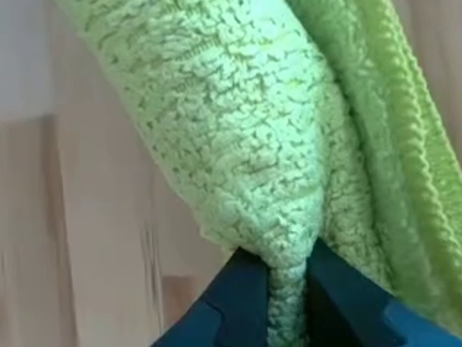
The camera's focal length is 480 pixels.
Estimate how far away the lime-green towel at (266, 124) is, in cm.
10.0
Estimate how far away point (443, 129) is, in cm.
9.7
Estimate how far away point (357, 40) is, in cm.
10.1
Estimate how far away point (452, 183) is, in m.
0.096
